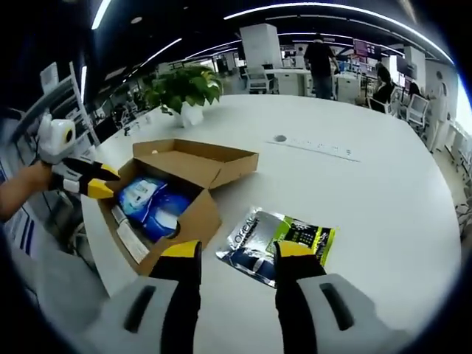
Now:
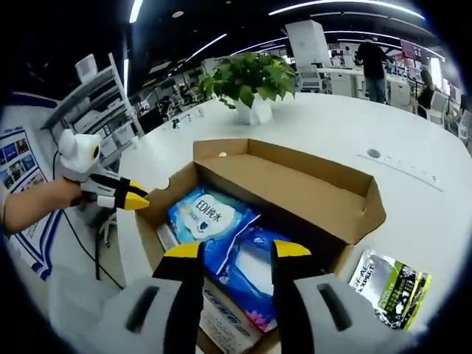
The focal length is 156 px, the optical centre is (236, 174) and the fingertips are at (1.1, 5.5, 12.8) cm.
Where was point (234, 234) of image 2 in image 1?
[152, 197]
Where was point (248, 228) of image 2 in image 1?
[159, 192]
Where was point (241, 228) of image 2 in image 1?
[155, 193]
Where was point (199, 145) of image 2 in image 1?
[137, 146]
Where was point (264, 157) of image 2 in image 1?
[183, 151]
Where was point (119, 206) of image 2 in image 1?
[83, 192]
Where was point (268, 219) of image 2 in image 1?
[175, 187]
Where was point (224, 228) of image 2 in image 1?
[148, 196]
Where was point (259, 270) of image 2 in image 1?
[165, 217]
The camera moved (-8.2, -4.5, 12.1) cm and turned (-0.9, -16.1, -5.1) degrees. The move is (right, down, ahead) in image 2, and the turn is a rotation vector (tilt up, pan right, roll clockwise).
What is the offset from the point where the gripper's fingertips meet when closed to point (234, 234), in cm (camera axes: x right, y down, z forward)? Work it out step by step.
In image 1: (152, 197)
Lens distortion: significant, but it mostly cancels in the depth
Corrected for the turn = (152, 197) rotated by (0.9, 16.1, 5.1) degrees = (201, 187)
Parallax in y = 187 − 234 = -47 px
Pixels from centre = 187 − 174 = 13 px
Depth = (focal length × move down − pixels from centre × move ahead) ÷ parallax = (156 × (-4.5) − 13 × 12.1) ÷ (-47) = (-702 − 157.3) ÷ (-47) = -859.3 ÷ (-47) = 18.3 cm
Right of the camera ≈ -0.3 cm
Down from the camera ≈ 7.5 cm
Offset = (right, down, depth) − fingertips = (-0.3, 7.5, 18.3) − (1.1, 5.5, 12.8) = (-1.4, 2.0, 5.5) cm
Between the fingers? no
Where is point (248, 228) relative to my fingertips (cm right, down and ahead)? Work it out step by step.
In image 1: (159, 192)
Lens distortion: small
Corrected for the turn = (159, 192) rotated by (0.9, 16.1, 5.1) degrees = (207, 184)
Parallax in y = 184 − 228 = -44 px
Pixels from centre = 184 − 174 = 10 px
Depth = (focal length × move down − pixels from centre × move ahead) ÷ parallax = (156 × (-4.5) − 10 × 12.1) ÷ (-44) = (-702 − 121) ÷ (-44) = -823 ÷ (-44) = 18.7 cm
Right of the camera ≈ 1.6 cm
Down from the camera ≈ 6.8 cm
Offset = (right, down, depth) − fingertips = (1.6, 6.8, 18.7) − (1.1, 5.5, 12.8) = (0.5, 1.3, 5.9) cm
Between the fingers? no
